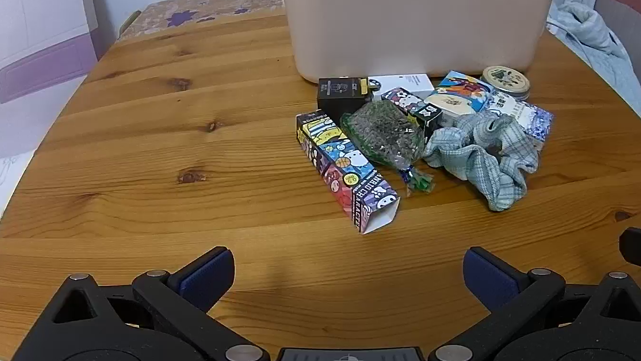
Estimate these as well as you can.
Prompt: Depth check: which is nearer the camera, the long cartoon-printed pen box at x=359, y=189 or the beige plastic basin?
a. the long cartoon-printed pen box b. the beige plastic basin
Response: a.

Prompt: Tell me how far into the scene the cloth at x=513, y=150 sits, measured from the camera.
a. 20.4 inches b. 9.3 inches c. 44.8 inches d. 4.2 inches
Response: b.

Prompt: Could you tell me whether the long cartoon-printed pen box at x=359, y=189 would fit into a gap 0.6 inches wide?
a. Yes b. No
Response: b.

